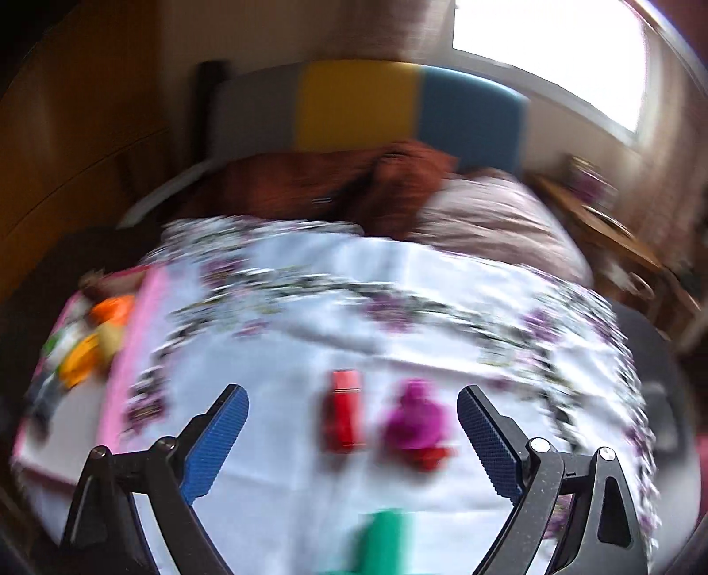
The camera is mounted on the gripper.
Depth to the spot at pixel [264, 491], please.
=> About 6.6 inches
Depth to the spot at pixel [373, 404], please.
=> About 9.0 inches
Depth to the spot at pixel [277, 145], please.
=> About 30.9 inches
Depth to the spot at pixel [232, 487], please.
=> About 6.5 inches
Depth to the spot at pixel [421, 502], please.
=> About 6.6 inches
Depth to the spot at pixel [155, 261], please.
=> About 13.9 inches
